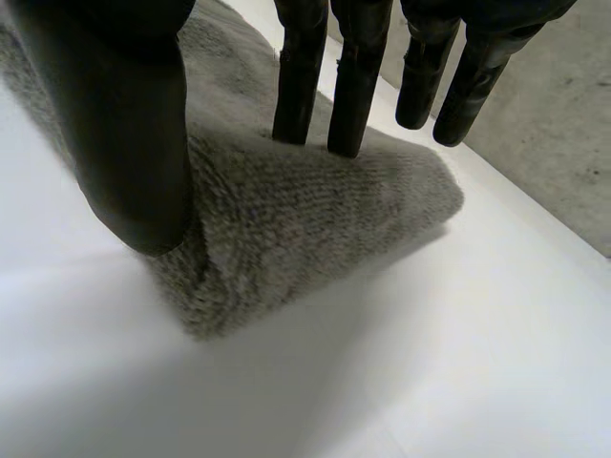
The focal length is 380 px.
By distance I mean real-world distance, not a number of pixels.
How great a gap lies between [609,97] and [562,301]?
12.62 inches

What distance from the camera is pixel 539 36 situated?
55.2 centimetres

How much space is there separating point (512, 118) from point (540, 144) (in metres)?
0.060

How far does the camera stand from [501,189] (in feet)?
1.755

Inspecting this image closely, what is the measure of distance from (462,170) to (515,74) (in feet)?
0.650

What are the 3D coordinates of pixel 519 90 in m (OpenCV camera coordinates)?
(0.336, -0.210, 0.575)

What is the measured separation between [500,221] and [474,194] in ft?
0.160

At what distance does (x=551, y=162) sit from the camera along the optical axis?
55.4 cm

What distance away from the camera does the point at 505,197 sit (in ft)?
1.692

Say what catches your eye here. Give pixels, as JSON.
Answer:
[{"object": "towel", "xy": [314, 210]}]

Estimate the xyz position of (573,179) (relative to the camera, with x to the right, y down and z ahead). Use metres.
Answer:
(0.390, -0.066, 0.536)

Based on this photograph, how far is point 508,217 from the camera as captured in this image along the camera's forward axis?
464 mm

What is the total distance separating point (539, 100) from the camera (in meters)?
0.558

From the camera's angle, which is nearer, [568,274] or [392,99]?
[568,274]

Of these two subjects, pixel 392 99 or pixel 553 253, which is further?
pixel 392 99

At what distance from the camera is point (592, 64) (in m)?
0.511

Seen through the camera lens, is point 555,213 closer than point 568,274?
No

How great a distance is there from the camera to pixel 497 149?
605mm
